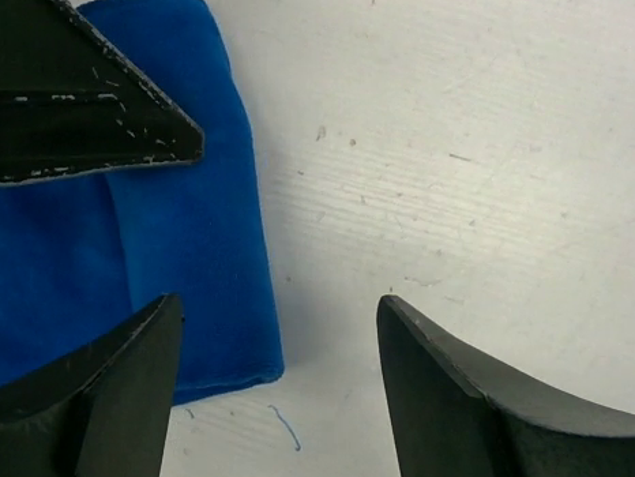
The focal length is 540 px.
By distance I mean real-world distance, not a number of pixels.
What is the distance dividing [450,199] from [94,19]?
168 mm

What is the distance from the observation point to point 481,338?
0.242 metres

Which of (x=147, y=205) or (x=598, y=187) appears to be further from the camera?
(x=598, y=187)

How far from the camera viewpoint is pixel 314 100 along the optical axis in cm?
24.7

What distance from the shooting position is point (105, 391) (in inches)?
3.31

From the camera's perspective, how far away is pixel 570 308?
24.2cm

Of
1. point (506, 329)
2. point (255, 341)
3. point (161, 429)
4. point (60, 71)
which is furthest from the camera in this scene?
point (506, 329)

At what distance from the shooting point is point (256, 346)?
0.200 meters

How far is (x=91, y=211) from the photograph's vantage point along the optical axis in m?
0.219

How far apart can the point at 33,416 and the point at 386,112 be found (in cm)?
20.9

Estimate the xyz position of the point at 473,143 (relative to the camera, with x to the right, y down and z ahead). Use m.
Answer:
(0.069, -0.042, 0.245)

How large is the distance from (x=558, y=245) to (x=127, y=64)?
192 mm

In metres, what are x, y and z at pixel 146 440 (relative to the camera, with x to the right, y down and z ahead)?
(-0.036, 0.042, 0.109)

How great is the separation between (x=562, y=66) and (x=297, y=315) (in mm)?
163

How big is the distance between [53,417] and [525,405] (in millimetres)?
64

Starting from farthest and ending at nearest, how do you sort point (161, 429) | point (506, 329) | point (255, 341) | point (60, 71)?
point (506, 329) → point (255, 341) → point (60, 71) → point (161, 429)

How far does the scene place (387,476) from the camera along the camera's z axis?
241 millimetres

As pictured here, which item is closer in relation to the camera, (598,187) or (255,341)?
(255,341)

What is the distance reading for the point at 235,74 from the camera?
248mm

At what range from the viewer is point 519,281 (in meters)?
0.243

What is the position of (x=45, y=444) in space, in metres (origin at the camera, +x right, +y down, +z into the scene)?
(-0.033, 0.025, 0.063)

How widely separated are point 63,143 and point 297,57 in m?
0.121

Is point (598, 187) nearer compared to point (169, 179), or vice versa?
point (169, 179)
